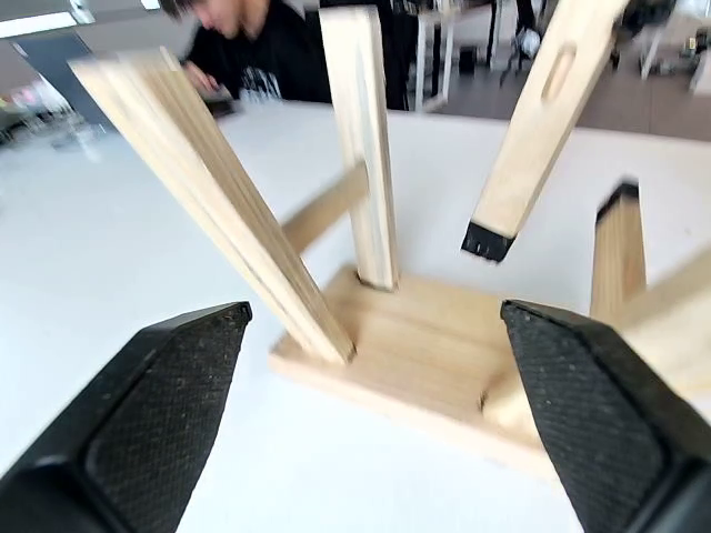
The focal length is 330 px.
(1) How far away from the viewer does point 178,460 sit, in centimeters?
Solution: 6.6 centimeters
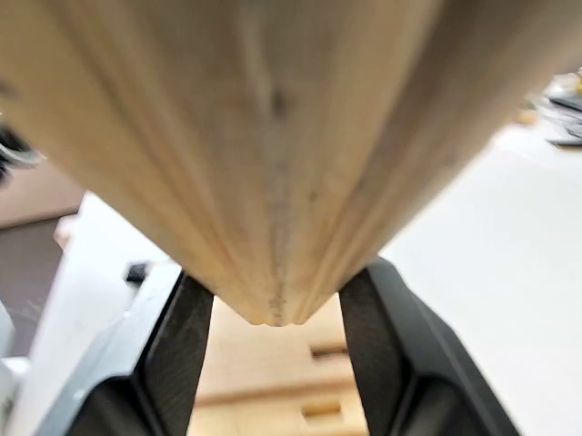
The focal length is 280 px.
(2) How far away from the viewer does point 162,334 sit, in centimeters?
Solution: 5.8 centimeters
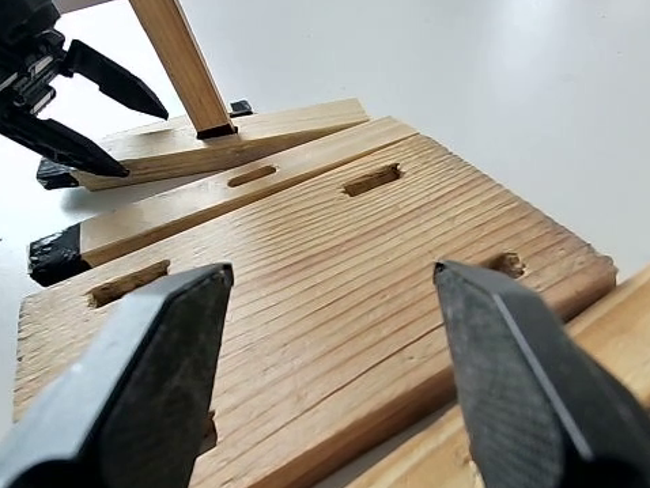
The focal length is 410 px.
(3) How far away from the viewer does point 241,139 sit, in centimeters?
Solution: 29.0 centimeters
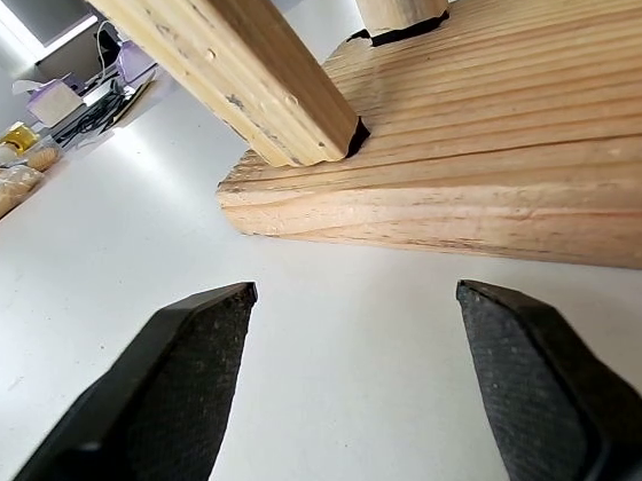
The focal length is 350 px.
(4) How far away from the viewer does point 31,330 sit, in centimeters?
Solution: 23.8 centimeters
